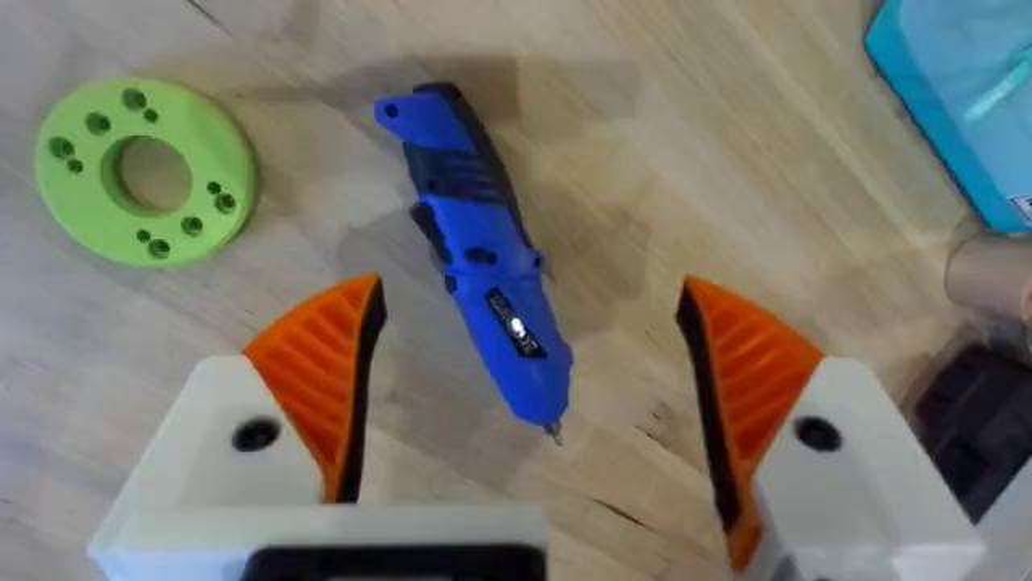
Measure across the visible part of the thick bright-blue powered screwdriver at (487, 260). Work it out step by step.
Physical span ≈ 4.5 cm
Opposite edges: (444, 279), (531, 243)
Span in pixels = √((531 - 444)² + (279 - 243)²) = 94 px
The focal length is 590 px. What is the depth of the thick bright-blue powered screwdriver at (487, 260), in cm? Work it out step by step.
Depth = focal length × physical span / span in pixels = 590 × 4.5 / 94 = 28.2 cm
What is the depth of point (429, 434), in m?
0.36
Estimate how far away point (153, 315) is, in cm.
29.8
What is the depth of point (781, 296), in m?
0.40
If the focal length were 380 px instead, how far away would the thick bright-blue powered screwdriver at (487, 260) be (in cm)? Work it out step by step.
Depth = focal length × physical span / span in pixels = 380 × 4.5 / 94 = 18.2 cm
